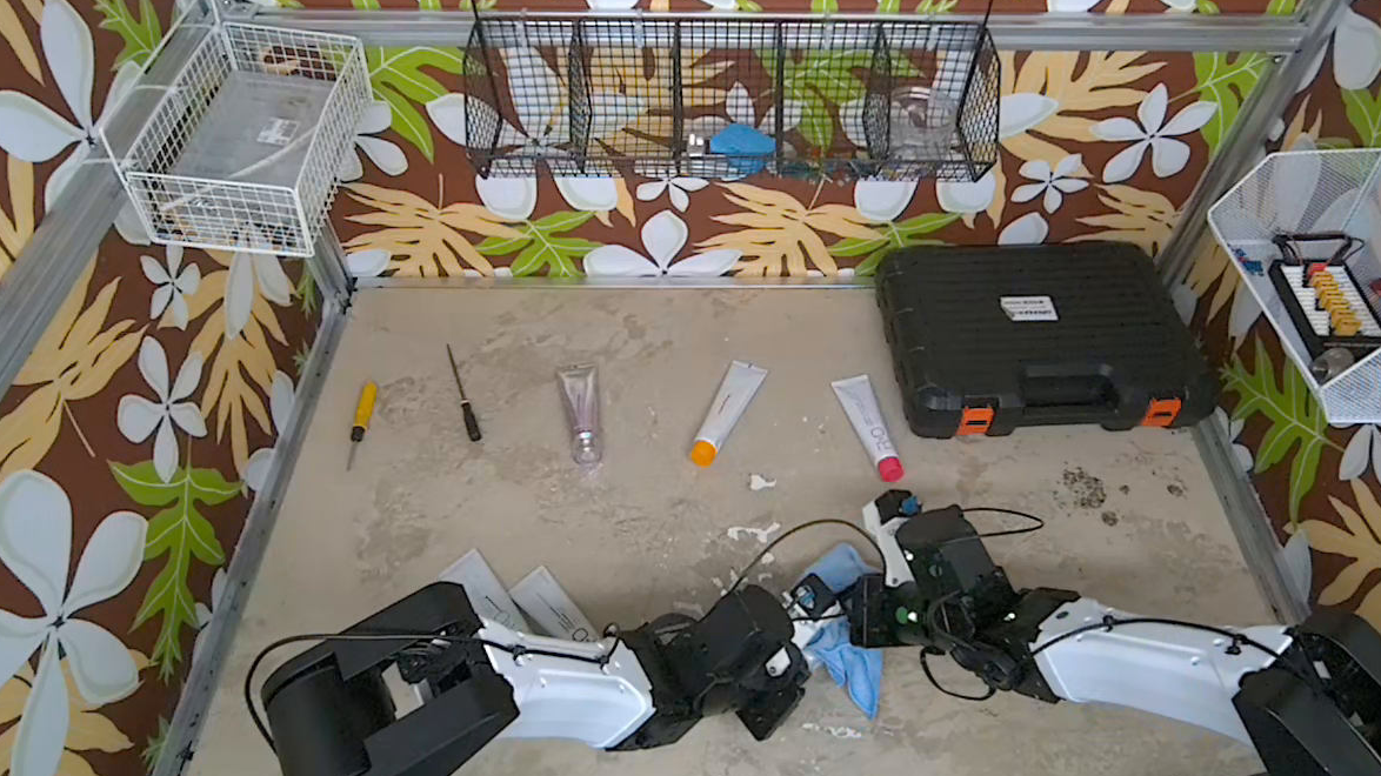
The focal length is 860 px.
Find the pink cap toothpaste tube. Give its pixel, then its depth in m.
(855, 394), 1.101 m
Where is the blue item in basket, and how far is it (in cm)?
(745, 146), 96.3 cm
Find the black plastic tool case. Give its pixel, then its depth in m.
(999, 336), 1.102 m
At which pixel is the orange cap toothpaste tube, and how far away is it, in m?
(741, 388), 1.105 m
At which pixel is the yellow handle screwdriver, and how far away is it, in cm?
(368, 396), 110.3 cm
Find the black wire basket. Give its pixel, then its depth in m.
(605, 84), 1.000 m
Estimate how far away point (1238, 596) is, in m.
0.943
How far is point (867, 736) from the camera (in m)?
0.850
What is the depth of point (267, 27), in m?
0.925
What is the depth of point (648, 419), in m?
1.082
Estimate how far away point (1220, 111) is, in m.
1.052
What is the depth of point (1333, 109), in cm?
94.0
